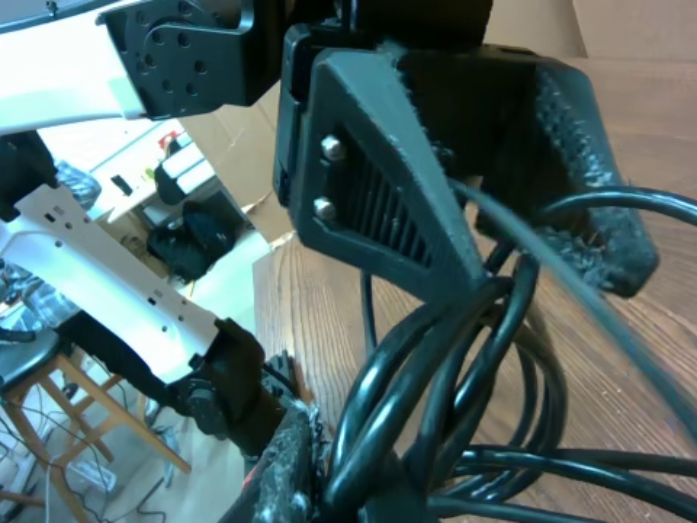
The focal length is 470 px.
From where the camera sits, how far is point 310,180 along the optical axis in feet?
0.469

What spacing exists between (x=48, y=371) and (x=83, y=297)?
5.926 ft

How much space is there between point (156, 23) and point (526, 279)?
210 mm

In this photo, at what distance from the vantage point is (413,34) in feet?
0.549

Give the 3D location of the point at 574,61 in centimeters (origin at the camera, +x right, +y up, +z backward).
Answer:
(46.8, 41.4, -96.9)

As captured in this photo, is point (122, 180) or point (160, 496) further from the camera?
point (122, 180)

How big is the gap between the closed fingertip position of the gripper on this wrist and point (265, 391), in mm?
424

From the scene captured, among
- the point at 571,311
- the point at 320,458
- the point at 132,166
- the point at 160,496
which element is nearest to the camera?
the point at 320,458

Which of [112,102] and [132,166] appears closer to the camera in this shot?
[112,102]

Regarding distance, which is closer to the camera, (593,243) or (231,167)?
(593,243)

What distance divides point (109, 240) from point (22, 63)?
0.173 metres

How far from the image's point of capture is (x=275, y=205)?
1.013 meters

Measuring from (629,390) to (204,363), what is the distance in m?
0.362

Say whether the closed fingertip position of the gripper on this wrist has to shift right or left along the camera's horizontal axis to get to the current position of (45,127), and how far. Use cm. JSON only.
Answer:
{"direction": "left", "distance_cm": 19.0}

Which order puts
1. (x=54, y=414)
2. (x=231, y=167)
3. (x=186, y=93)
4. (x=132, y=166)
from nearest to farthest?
(x=186, y=93) < (x=231, y=167) < (x=54, y=414) < (x=132, y=166)

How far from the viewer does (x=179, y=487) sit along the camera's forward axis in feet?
6.665

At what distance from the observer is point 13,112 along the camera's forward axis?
0.942 feet

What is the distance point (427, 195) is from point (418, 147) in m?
0.015

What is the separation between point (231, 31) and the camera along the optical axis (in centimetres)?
21.6

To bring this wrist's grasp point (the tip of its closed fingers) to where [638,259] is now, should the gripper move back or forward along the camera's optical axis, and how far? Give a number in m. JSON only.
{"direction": "forward", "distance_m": 0.031}

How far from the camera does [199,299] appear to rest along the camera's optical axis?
3599mm

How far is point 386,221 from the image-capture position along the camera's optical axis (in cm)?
12.9

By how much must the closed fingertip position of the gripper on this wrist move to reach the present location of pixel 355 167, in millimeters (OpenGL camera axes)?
(3, 61, -39)

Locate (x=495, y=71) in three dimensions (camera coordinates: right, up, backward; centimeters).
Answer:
(4.9, 6.4, -15.7)

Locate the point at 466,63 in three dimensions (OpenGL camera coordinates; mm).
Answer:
(38, 65, -153)

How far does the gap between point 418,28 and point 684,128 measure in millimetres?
602

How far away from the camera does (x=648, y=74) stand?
2.487ft
